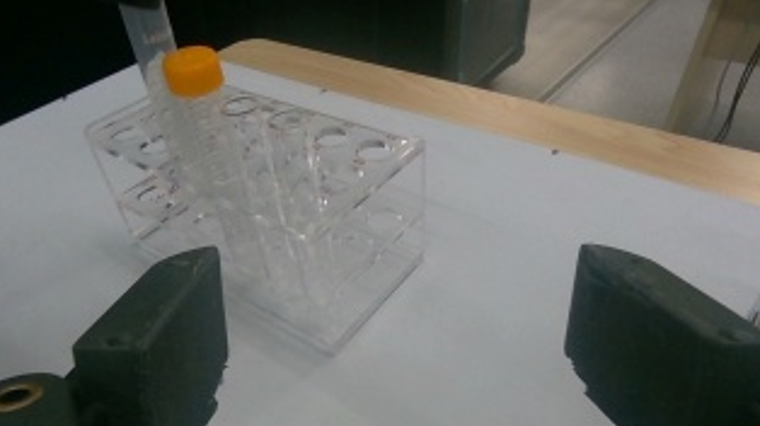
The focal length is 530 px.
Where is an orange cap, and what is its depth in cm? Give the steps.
Position in the image: (192, 64)
Endpoints: (165, 71), (221, 71)
Size in the image = 221 − 165 = 56 px
Actual size ≈ 2.0 cm
Depth = focal length × actual size ÷ size in the image = 530 × 2.0 ÷ 56 = 18.9 cm
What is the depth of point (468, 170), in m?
0.34
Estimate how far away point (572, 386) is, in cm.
22.6
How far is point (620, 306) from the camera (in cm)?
8.7
